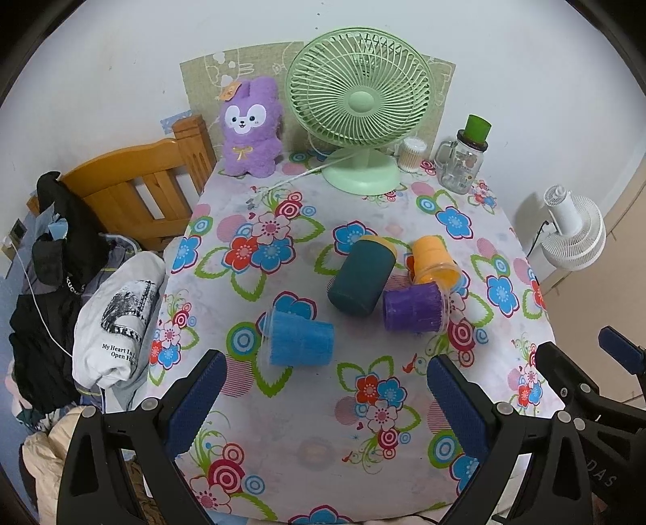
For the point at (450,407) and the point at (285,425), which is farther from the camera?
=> The point at (285,425).
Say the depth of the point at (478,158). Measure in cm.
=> 40.6 cm.
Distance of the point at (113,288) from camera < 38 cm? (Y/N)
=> N.
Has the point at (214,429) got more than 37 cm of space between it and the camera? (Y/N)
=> N.
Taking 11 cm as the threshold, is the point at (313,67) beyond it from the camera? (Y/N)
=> Y.
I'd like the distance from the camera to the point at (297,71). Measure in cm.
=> 24.9 cm.
